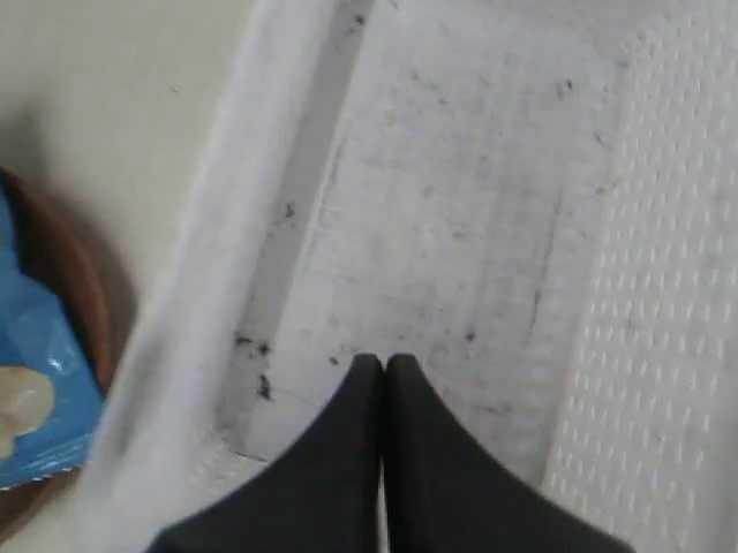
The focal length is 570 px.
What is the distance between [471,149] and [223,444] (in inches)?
5.70

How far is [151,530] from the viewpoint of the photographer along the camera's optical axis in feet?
0.658

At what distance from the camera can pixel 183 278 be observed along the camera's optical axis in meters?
0.211

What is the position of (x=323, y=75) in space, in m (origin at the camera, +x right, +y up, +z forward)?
(-0.017, 0.070, 0.223)

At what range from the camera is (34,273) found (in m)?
0.197

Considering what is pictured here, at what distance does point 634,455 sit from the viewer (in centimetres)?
17.5

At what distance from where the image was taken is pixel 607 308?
207 mm

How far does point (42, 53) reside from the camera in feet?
0.707

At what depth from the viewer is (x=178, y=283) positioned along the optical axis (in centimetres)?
21.0

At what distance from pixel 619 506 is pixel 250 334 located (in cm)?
13.4

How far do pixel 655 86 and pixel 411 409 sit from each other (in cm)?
19.9

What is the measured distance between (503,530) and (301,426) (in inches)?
6.26

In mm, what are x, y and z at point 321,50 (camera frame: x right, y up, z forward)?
(-18, 80, 224)

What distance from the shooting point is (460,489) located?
0.224 ft

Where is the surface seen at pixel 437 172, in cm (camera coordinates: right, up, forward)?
(2.7, 3.2, 22.1)

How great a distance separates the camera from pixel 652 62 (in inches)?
9.19

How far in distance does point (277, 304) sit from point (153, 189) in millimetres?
63

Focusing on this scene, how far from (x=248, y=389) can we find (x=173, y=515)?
0.162 feet
